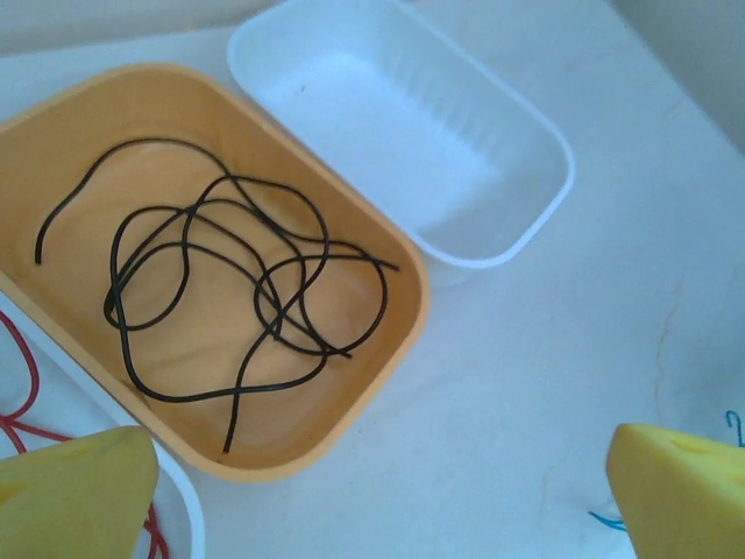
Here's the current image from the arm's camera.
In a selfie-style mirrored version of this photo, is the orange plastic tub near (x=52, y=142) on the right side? yes
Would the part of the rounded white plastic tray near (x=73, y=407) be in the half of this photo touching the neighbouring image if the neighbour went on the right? no
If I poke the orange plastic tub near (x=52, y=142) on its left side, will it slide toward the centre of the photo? yes
